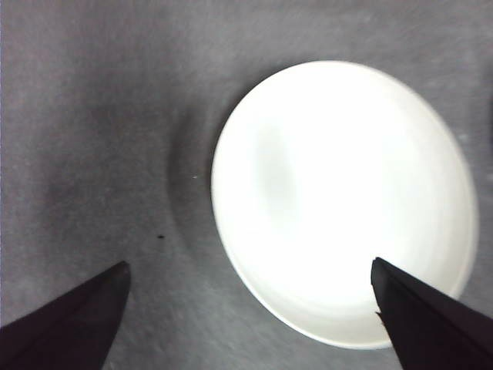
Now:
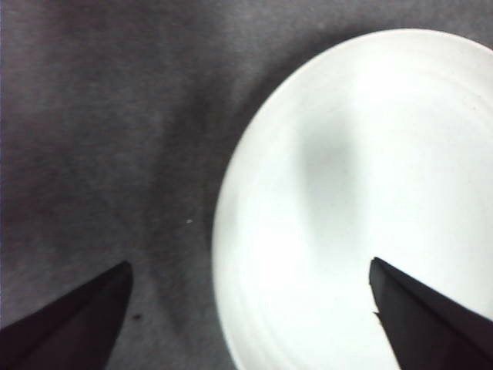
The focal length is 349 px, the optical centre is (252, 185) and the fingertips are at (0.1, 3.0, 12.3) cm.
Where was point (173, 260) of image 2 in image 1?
[185, 201]
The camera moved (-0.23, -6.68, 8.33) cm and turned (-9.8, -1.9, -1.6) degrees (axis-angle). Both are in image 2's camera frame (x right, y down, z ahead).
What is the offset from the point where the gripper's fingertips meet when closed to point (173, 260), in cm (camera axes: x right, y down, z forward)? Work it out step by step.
Match in image 1: (185, 201)
Lens distortion: small
Corrected for the turn = (185, 201) rotated by (9.8, 1.9, 1.6) degrees = (197, 139)
Parallax in y = 139 - 260 = -121 px
Pixels from centre = 139 - 185 = -46 px
Depth = (focal length · move down - pixels from centre · move ahead) / parallax = (349 · (-6.68) - (-46) · 8.33) / (-121) = (-2331.32 - (-383.18)) / (-121) = -1948.14 / (-121) = 16.1 cm
Right of the camera = (x - centre x) · depth / focal length = (173 - 252) · 16.1 / 349 = -3.6 cm
Down from the camera = (y - centre y) · depth / focal length = (260 - 185) · 16.1 / 349 = 3.5 cm
Offset = (right, down, depth) - fingertips = (-3.6, 3.5, 16.1) - (0.1, 3.0, 12.3) = (-3.7, 0.5, 3.8) cm
Between the fingers? no
